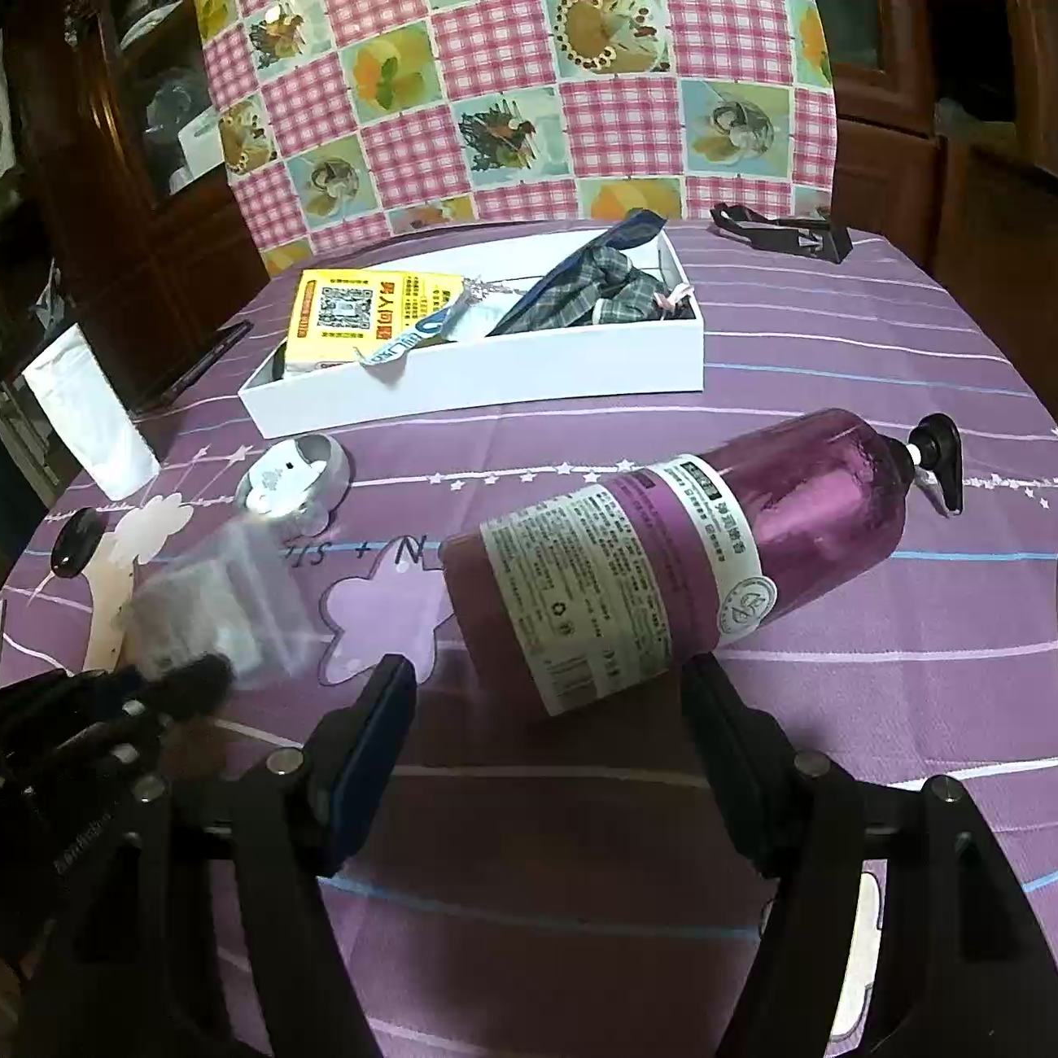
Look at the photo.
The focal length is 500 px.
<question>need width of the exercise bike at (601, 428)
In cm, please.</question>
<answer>There isn't an exercise bike in this view.</answer>
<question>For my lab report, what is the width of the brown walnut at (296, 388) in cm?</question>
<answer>There isn't a brown walnut in this view.</answer>
